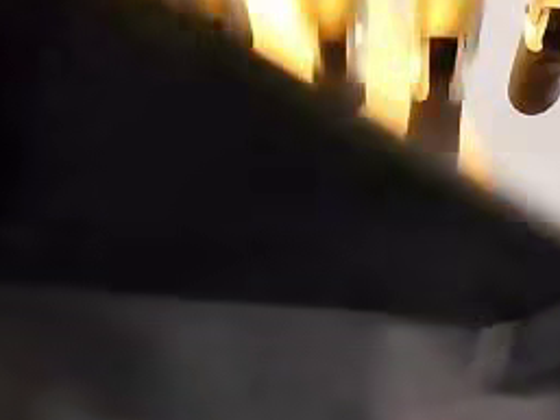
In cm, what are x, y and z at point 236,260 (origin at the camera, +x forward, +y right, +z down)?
(12.1, -0.7, 0.9)

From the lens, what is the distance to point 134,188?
0.101 metres

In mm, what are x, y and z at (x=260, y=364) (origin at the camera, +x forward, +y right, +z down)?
(132, -3, 30)

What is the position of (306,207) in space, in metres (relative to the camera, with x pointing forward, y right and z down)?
(0.121, 0.005, -0.001)

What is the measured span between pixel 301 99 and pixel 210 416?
55 mm

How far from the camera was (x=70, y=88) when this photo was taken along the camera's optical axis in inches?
3.44

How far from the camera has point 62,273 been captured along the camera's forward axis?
0.108 meters

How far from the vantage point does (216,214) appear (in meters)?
0.111

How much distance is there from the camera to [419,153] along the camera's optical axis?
116mm

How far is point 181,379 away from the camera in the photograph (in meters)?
0.116

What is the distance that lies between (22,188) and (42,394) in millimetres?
30

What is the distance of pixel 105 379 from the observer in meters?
0.109

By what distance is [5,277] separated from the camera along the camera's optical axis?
0.106 metres

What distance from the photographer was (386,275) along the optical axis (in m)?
0.152
